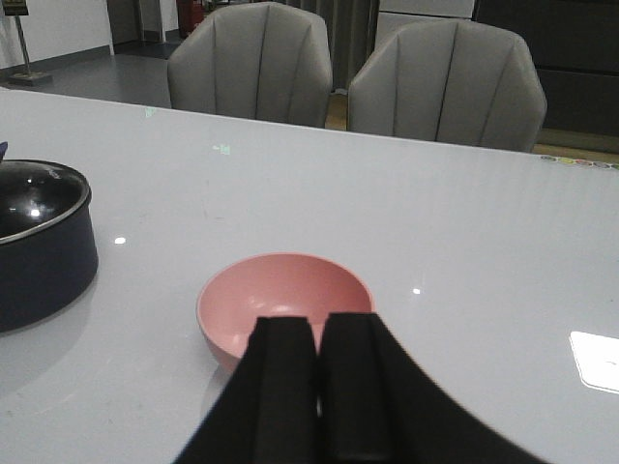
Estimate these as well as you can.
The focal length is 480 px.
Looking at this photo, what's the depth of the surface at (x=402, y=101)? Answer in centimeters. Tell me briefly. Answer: The surface at (x=402, y=101) sits about 128.3 cm away.
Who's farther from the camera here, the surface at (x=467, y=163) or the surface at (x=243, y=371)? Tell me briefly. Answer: Looks like the surface at (x=467, y=163).
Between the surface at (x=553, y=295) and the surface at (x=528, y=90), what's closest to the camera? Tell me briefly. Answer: Going with the surface at (x=553, y=295).
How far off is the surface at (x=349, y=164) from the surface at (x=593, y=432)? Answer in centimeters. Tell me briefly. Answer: Roughly 50.4 cm in a straight line.
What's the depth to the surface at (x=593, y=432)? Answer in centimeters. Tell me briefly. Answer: Somewhere near 34.1 cm.
